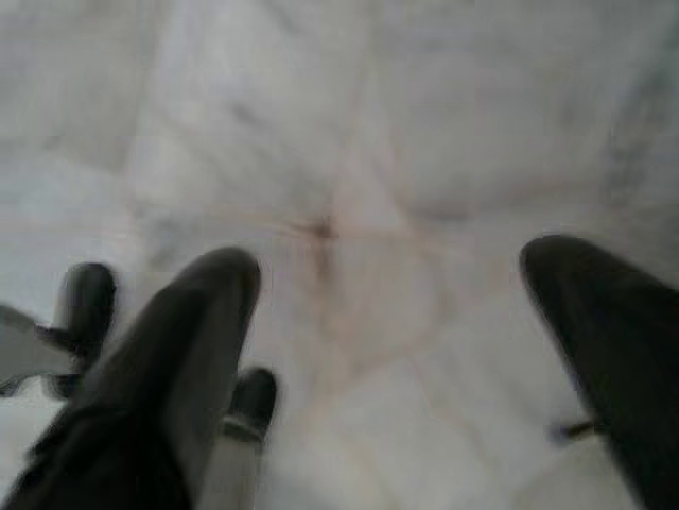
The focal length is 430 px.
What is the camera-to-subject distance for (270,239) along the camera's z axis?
638 millimetres

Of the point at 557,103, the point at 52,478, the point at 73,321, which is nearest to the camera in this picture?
the point at 52,478

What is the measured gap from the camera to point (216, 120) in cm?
64.0

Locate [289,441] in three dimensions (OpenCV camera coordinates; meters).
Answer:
(-0.073, 0.279, 0.628)

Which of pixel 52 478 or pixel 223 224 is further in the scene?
pixel 223 224

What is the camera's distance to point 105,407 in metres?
0.08

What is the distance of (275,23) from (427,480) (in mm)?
729

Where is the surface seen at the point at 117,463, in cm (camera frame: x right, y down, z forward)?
(-3.6, 3.5, 7.0)

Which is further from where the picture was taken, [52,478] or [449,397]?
[449,397]

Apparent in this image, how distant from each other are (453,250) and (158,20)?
0.57 metres

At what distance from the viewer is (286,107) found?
649mm

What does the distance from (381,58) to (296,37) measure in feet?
0.45

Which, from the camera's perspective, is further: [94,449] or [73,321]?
[73,321]

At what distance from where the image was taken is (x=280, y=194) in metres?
0.64

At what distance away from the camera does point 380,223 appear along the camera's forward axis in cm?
65.1

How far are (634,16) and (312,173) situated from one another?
78.3 centimetres

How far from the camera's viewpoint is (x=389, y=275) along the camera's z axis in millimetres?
647

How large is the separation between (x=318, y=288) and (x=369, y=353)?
12.3 centimetres

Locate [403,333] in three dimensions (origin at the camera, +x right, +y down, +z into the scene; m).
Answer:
(0.097, 0.123, 0.645)

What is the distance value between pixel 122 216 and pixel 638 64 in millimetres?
1022

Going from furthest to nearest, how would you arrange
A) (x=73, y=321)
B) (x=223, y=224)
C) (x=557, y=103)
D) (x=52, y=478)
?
(x=557, y=103) → (x=223, y=224) → (x=73, y=321) → (x=52, y=478)

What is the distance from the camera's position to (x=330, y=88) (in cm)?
65.8

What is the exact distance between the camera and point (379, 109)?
669 millimetres
